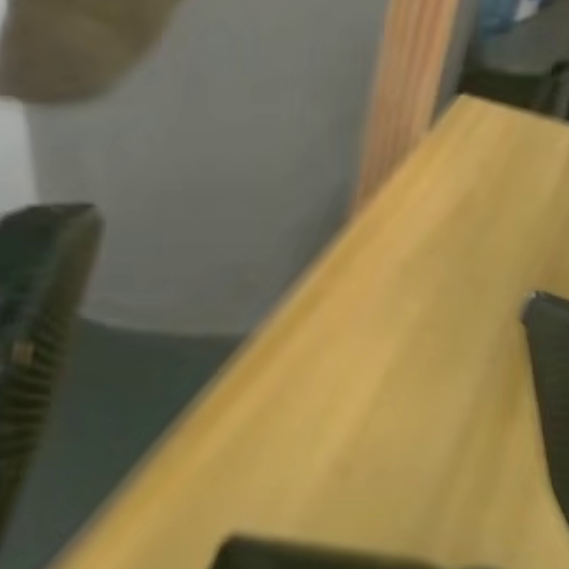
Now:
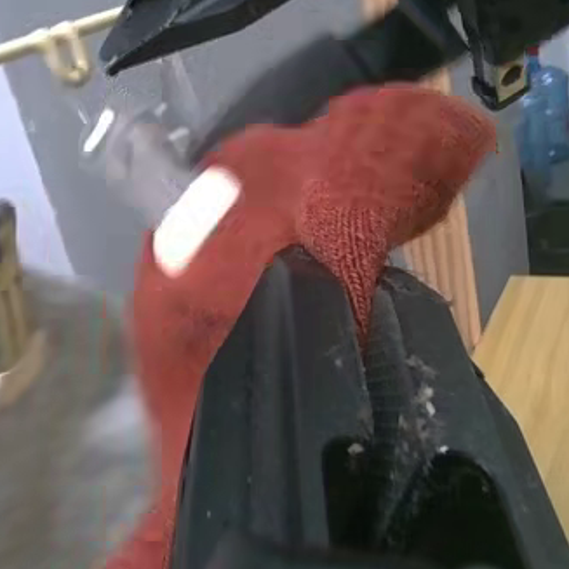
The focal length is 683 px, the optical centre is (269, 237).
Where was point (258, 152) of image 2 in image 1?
moved
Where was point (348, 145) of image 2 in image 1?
moved
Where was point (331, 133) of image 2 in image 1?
moved
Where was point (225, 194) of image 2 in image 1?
moved
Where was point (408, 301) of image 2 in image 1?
on the gripper
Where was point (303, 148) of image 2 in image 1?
moved
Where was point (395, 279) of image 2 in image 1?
on the gripper
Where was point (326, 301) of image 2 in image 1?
on the gripper
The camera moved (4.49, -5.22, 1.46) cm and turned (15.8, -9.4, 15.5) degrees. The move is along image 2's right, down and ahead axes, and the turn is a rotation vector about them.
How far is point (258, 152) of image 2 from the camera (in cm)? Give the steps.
Same point in image 1: it moved, so can't triangulate
Estimated depth ≈ 11.2 cm
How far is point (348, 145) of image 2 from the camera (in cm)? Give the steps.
Same point in image 1: it moved, so can't triangulate
Estimated depth ≈ 10.1 cm
